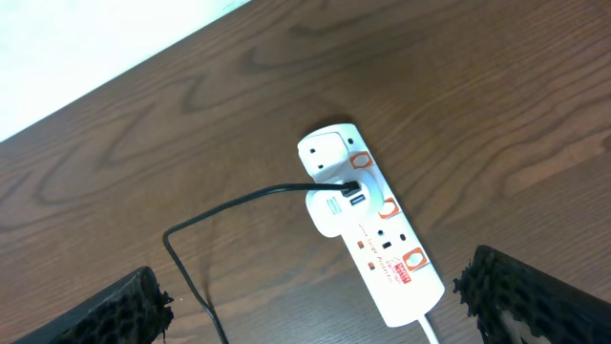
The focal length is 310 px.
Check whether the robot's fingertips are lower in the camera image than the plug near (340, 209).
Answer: yes
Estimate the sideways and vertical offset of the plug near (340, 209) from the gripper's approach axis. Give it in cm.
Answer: right: 3.3 cm and down: 8.0 cm
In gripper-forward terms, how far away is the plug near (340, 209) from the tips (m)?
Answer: around 0.173 m
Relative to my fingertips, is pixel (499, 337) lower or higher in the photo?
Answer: lower
